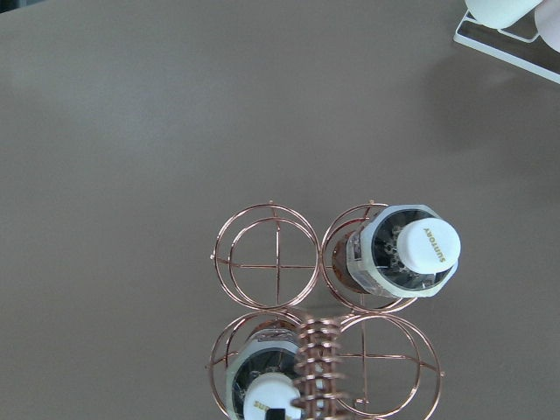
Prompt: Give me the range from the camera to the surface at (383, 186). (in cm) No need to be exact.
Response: Around 51 cm.

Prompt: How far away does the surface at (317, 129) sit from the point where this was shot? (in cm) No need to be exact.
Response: It's about 54 cm away.

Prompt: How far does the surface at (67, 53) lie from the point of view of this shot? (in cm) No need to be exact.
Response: I'd say 61 cm.

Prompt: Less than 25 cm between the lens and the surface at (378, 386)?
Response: no

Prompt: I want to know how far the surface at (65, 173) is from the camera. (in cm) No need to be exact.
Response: About 58 cm from the camera.

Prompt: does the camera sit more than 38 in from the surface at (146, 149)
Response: no

